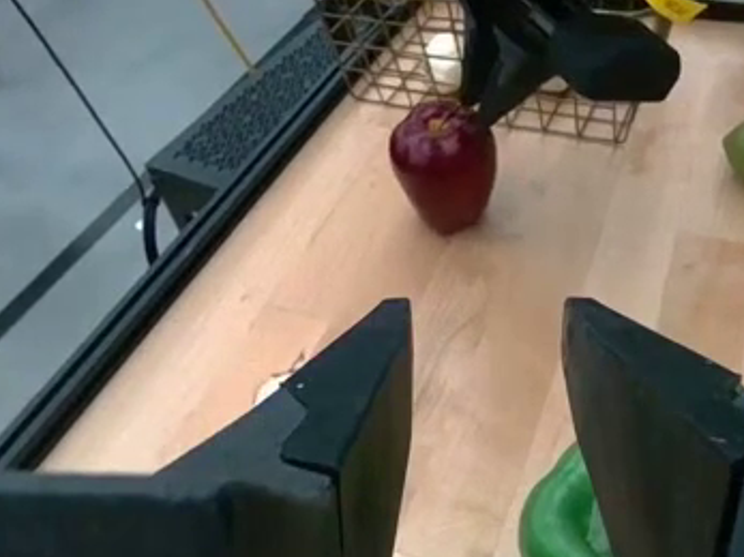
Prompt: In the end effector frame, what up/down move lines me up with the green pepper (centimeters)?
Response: A correction of 14.4 cm down.

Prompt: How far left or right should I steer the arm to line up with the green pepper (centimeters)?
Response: Looks like 4.0 cm right.

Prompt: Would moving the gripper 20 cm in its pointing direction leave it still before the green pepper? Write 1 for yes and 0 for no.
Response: 0

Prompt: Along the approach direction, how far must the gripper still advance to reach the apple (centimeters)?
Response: Something like 33.4 cm.

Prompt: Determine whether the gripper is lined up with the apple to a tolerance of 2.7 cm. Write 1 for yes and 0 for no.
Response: 0

